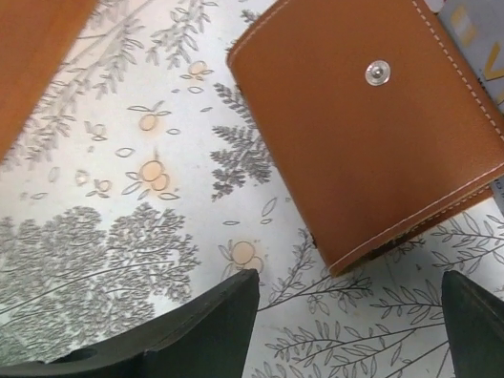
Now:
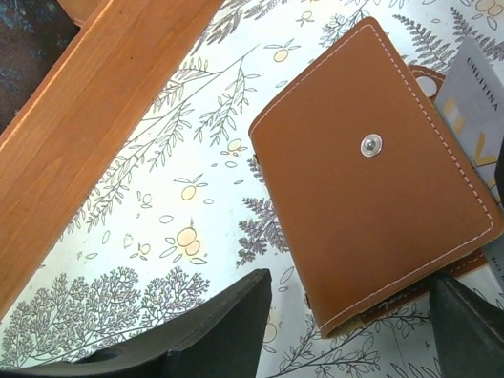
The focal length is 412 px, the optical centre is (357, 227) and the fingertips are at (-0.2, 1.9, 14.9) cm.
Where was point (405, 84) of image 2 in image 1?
[413, 5]
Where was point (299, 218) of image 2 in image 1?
[293, 152]
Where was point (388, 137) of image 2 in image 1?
[397, 65]
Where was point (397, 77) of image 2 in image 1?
out of view
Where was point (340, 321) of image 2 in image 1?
[348, 261]
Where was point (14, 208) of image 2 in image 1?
out of view
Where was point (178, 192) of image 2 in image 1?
[136, 122]
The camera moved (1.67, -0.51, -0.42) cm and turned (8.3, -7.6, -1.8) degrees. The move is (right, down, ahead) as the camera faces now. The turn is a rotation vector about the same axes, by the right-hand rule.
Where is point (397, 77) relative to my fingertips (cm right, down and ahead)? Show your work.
Same point in image 1: out of view, so can't triangulate
Depth ~ 15.2 cm
Right of the camera = (x - centre x) * depth / focal length = (397 - 357) * 15.2 / 412 = 1.5 cm
Down from the camera = (y - centre y) * depth / focal length = (77 - 227) * 15.2 / 412 = -5.5 cm
From the fingertips = (right, down, depth) - fingertips = (1.5, -5.5, 15.2) - (-0.2, 1.9, 14.9) = (1.7, -7.4, 0.3) cm
Between the fingers? no
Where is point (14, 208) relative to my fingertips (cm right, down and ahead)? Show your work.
Same point in image 1: out of view, so can't triangulate
Depth ~ 20.3 cm
Right of the camera ~ -17.1 cm
Down from the camera ~ -1.0 cm
From the fingertips = (right, down, depth) - fingertips = (-17.1, -1.0, 20.3) - (-0.2, 1.9, 14.9) = (-16.9, -2.9, 5.4) cm
Between the fingers? no
